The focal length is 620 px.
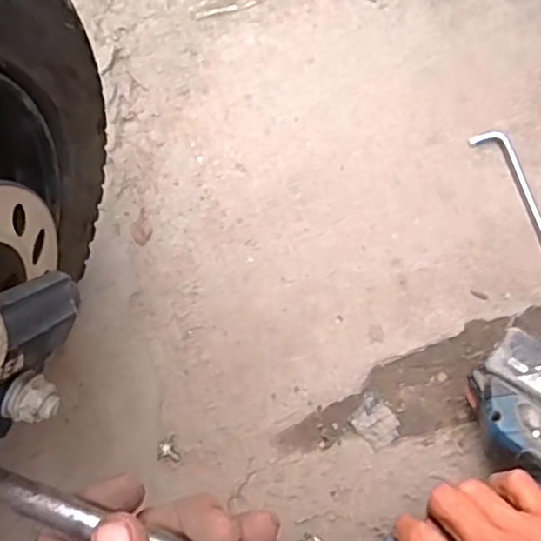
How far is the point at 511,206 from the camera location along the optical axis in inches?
20.77

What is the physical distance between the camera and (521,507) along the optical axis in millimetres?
403

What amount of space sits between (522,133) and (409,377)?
0.235m

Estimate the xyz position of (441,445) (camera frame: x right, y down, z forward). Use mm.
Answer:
(137, 140, 503)

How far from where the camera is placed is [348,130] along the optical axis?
540mm

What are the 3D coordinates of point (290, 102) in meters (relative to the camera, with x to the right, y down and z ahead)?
(0.017, -0.150, 0.546)

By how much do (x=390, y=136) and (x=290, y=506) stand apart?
1.042ft

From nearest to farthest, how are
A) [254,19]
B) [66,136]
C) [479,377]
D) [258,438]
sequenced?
1. [66,136]
2. [479,377]
3. [258,438]
4. [254,19]

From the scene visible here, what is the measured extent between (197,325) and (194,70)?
231 mm

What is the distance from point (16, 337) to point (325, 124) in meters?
0.356

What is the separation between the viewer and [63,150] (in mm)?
374

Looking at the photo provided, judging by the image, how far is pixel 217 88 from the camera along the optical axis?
0.552m

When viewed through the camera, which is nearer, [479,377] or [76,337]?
[479,377]

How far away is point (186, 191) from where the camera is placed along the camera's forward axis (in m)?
0.540

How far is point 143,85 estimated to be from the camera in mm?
556

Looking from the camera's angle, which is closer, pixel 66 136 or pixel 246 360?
pixel 66 136

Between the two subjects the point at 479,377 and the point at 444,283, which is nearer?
the point at 479,377

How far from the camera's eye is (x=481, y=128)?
0.537 metres

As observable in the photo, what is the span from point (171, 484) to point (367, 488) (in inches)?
6.06

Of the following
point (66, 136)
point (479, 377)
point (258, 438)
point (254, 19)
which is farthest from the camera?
point (254, 19)

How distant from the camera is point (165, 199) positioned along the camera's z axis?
0.539 metres

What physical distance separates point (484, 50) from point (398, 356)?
288mm

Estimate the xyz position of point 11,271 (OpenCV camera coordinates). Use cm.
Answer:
(-13.6, 0.1, 32.8)
